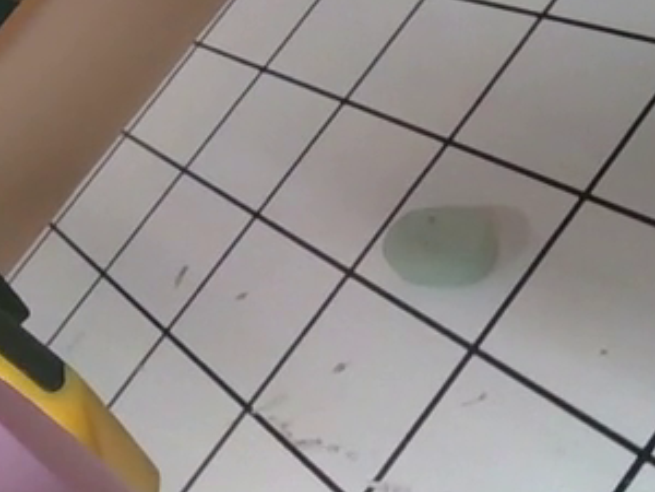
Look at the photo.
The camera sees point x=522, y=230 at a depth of 47 cm.
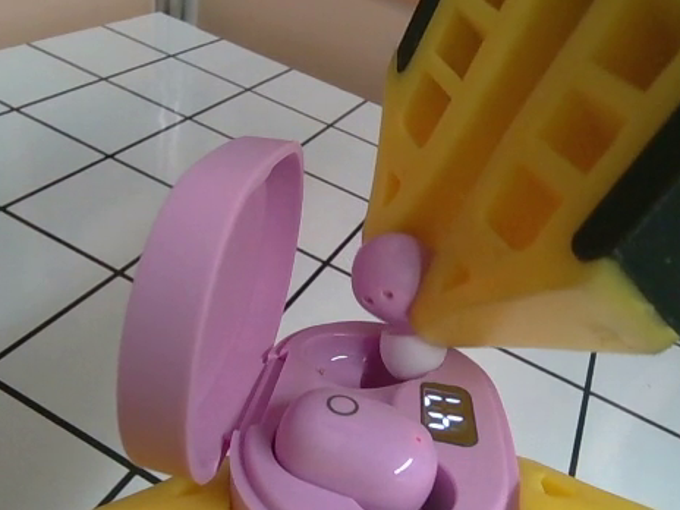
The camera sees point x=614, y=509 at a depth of 7 cm.
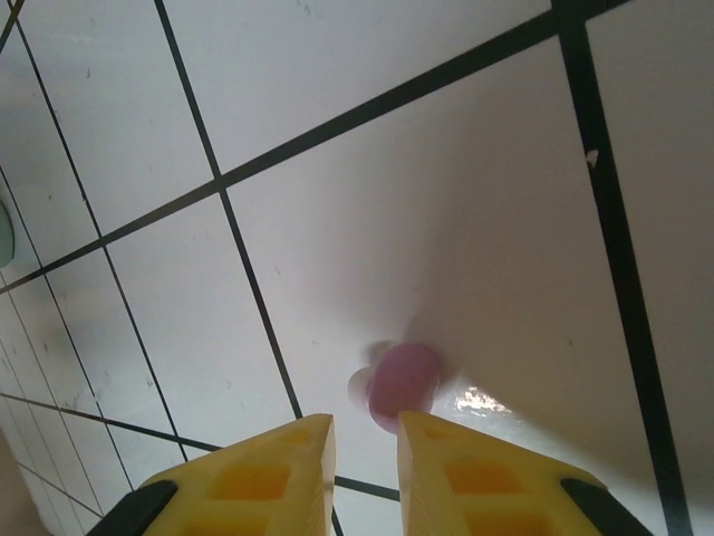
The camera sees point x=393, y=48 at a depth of 9 cm.
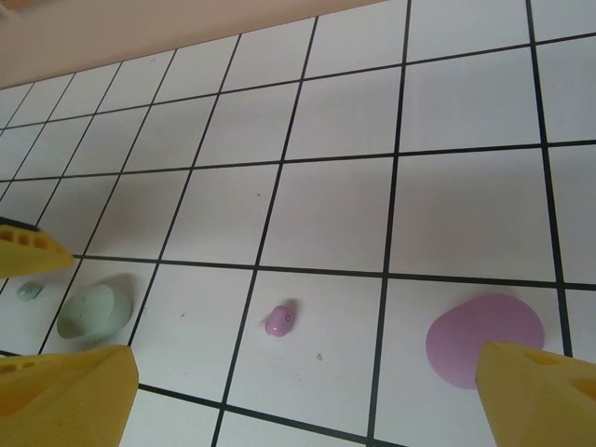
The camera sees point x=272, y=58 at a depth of 40 cm.
